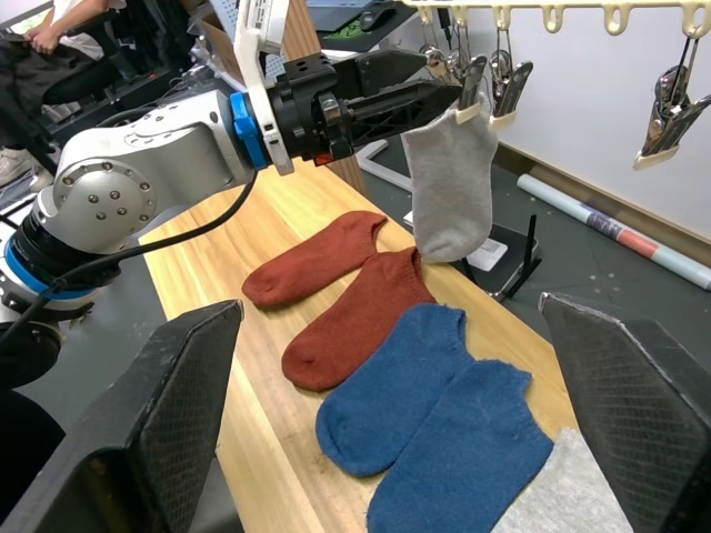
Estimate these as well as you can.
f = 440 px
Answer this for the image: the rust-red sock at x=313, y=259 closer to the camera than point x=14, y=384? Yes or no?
No
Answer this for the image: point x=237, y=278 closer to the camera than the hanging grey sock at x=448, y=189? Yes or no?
No
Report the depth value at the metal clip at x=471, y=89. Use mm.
294 mm
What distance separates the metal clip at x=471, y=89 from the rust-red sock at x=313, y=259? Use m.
0.283 m
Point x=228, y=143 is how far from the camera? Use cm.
26.1 cm
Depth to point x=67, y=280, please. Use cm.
27.4 cm
